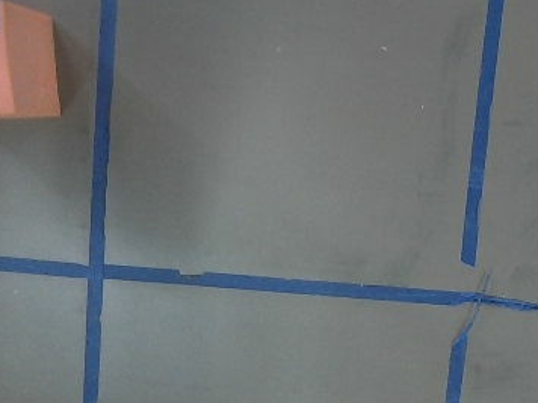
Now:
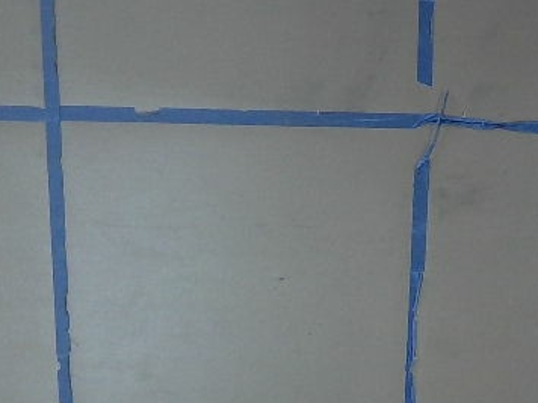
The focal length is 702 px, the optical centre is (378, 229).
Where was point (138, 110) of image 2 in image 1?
[182, 273]
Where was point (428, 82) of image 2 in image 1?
[471, 262]
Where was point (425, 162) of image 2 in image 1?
[463, 338]
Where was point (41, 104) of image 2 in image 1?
[85, 262]
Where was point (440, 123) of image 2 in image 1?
[480, 302]
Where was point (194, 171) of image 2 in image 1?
[233, 334]
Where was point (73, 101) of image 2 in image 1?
[117, 261]
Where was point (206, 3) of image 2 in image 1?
[259, 175]
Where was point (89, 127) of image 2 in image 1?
[132, 286]
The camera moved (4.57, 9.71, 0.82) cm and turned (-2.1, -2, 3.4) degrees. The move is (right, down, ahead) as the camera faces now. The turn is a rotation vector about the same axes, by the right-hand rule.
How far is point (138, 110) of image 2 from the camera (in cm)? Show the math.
Same point in image 1: (182, 273)
Lens distortion: small
With the camera's turn undone = (182, 273) rotated by (2.1, 2, -3.4) degrees = (211, 258)
Parallax in y = 258 - 110 = 148 px
Pixels from centre = 258 - 229 = 29 px
Depth = (focal length * move down - pixels from centre * move ahead) / parallax = (702 * 9.71 - 29 * 0.82) / 148 = (6816.42 - 23.78) / 148 = 6792.64 / 148 = 45.9 cm
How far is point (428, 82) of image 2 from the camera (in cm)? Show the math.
Same point in image 1: (471, 262)
Lens distortion: small
With the camera's turn undone = (471, 262) rotated by (2.1, 2, -3.4) degrees = (497, 230)
Parallax in y = 230 - 82 = 148 px
Pixels from centre = 230 - 229 = 1 px
Depth = (focal length * move down - pixels from centre * move ahead) / parallax = (702 * 9.71 - 1 * 0.82) / 148 = (6816.42 - 0.82) / 148 = 6815.6 / 148 = 46.1 cm
